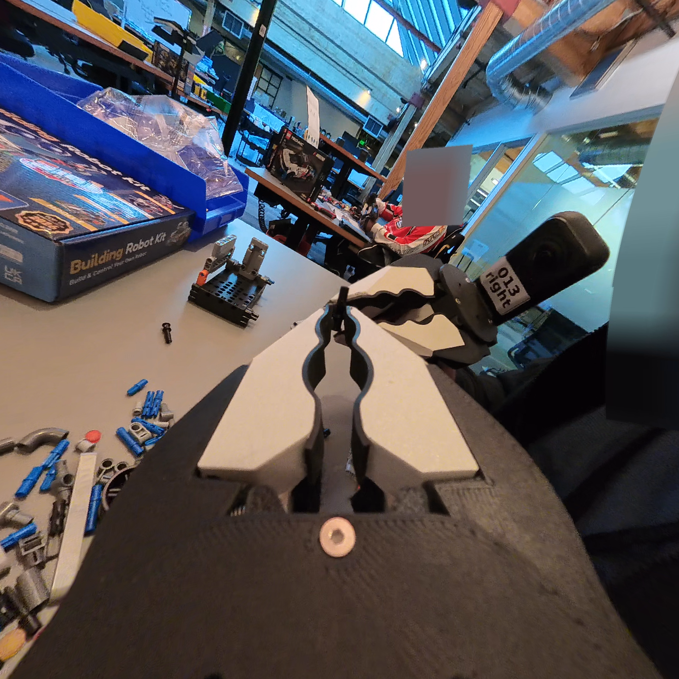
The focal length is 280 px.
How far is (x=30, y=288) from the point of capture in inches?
9.16

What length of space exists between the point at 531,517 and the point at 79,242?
32.7cm

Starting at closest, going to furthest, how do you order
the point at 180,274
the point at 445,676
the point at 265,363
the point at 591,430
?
1. the point at 445,676
2. the point at 265,363
3. the point at 591,430
4. the point at 180,274

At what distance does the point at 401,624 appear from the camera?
0.040 m

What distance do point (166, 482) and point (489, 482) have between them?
70 millimetres

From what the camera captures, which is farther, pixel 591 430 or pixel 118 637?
pixel 591 430

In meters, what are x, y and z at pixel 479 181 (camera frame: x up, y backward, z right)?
(2.508, -4.535, 2.221)

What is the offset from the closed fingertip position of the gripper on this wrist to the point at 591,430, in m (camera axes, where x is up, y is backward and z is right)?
(-0.095, -0.099, 0.222)

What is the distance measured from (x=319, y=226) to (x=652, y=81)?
119.03 inches

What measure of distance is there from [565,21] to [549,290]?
353.7cm

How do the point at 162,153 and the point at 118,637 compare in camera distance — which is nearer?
the point at 118,637

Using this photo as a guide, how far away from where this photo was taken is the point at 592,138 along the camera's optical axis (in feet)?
10.497

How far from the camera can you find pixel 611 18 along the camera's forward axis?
283.8 centimetres

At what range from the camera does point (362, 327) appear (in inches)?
4.50

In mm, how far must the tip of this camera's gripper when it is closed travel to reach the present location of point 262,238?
564

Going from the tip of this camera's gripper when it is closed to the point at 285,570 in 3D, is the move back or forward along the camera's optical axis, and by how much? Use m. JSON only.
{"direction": "back", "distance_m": 0.106}

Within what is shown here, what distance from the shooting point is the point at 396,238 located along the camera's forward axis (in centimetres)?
191.3

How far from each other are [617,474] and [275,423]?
0.286 meters

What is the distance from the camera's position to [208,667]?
0.037 metres

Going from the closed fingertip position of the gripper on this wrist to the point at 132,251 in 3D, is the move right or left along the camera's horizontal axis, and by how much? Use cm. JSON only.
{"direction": "left", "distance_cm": 22.3}

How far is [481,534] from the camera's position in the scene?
0.163 ft

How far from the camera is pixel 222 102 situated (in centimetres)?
310.9

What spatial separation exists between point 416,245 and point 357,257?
400 mm

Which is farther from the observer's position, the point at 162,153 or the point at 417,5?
the point at 417,5

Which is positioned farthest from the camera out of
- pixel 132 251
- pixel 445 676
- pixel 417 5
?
pixel 417 5

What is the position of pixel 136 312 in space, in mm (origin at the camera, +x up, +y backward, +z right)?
(27, -286, -203)

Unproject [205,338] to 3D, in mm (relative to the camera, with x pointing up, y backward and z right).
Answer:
(1, -308, -144)
